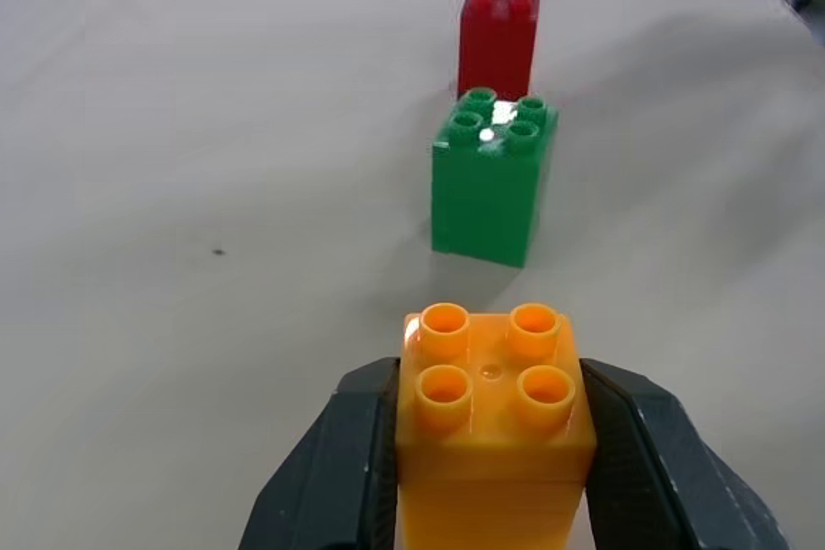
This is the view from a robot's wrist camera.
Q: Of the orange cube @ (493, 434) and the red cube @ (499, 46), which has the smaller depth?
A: The orange cube
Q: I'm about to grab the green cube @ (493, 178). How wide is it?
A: 3.1 cm
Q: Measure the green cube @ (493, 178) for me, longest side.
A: 4.6 cm
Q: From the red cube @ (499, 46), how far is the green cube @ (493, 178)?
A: 8.5 cm
